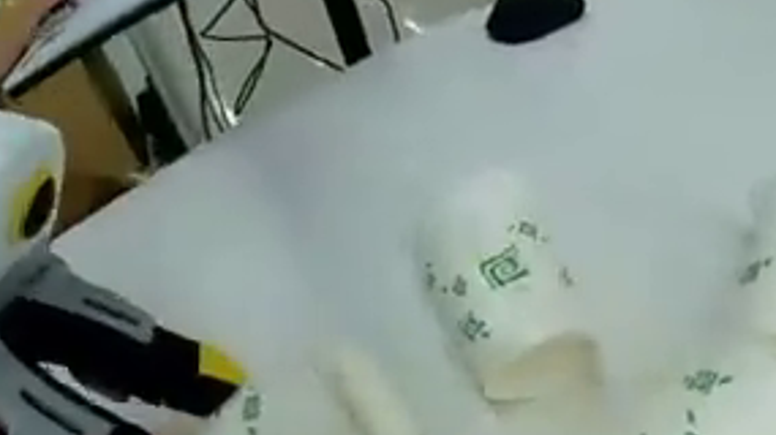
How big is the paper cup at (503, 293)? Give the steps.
Real size ≈ 9.8 cm
Edges: (456, 193), (547, 385)
Size in pixels = √((547 − 456)² + (385 − 193)²) = 212 px
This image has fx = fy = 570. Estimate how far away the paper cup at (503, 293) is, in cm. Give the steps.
Distance from the camera = focal length × real size ÷ size in pixels = 570 × 9.8 ÷ 212 = 26.3 cm
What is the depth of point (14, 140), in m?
0.14
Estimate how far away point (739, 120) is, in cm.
37.3
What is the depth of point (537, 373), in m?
0.24
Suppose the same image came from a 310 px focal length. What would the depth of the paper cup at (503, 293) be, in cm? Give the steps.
Distance from the camera = focal length × real size ÷ size in pixels = 310 × 9.8 ÷ 212 = 14.3 cm
